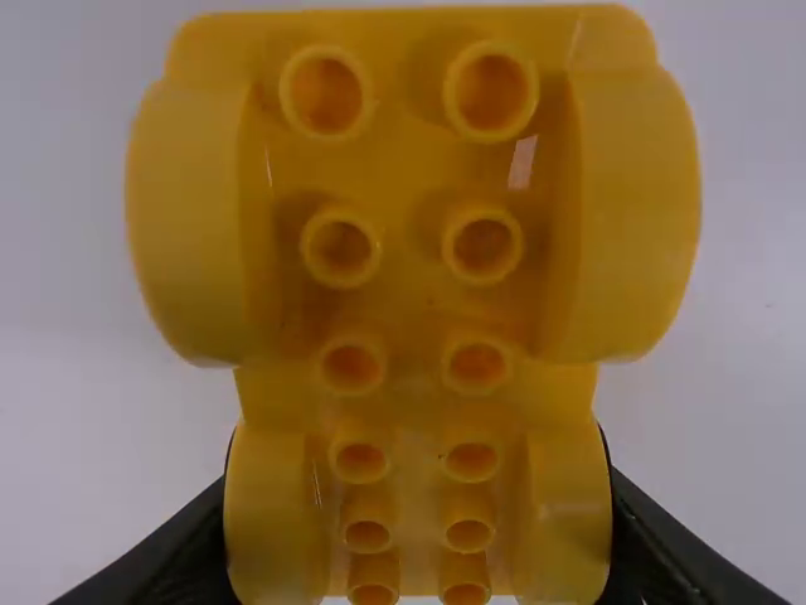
from the fingertips, is the yellow block located at [411, 304] under 3 in away
Answer yes or no.
Answer:
yes
